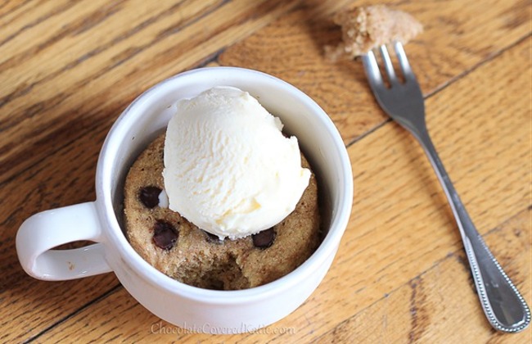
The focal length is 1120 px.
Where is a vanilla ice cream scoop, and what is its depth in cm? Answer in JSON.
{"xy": [230, 164], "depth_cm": 38.4}
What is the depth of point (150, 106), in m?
0.41
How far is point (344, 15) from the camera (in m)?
0.48
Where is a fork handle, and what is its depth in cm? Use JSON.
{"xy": [481, 258], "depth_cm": 44.7}
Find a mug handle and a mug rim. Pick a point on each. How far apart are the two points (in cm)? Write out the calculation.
Mug handle: pixel (58, 235), depth: about 37.6 cm
Mug rim: pixel (191, 290), depth: about 37.6 cm
Difference across the image: about 4.9 cm
Depth difference = 37.6 - 37.6 = 0.0 cm
Distance = sqrt(difference across the image^2 + depth difference^2) = sqrt(4.9^2 + 0.0^2) = 4.9 cm
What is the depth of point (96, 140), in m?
0.45
